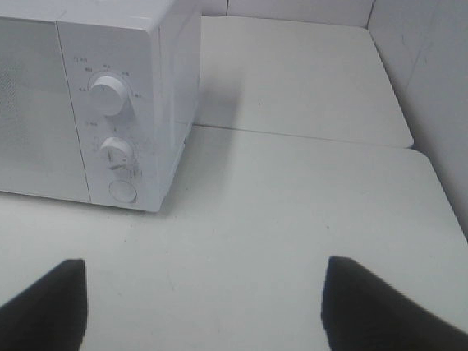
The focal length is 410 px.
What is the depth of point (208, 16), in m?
1.189
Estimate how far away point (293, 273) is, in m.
0.490
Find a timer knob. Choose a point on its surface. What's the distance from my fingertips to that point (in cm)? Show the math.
Where the fingertips would meet: pixel (205, 287), depth ≈ 12.0 cm
Timer knob: pixel (109, 93), depth ≈ 41.6 cm
Forward = object depth − fingertip depth = 41.6 − 12.0 = 29.6 cm
Right of the fingertips ≈ -9.7 cm
Down from the fingertips ≈ -11.9 cm
Straight-line distance = √(forward² + right² + down²) = √(29.6² + (-9.7)² + (-11.9)²) = 33.3 cm
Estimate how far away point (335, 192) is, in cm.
60.6
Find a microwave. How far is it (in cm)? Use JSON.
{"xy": [71, 94], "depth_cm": 44.3}
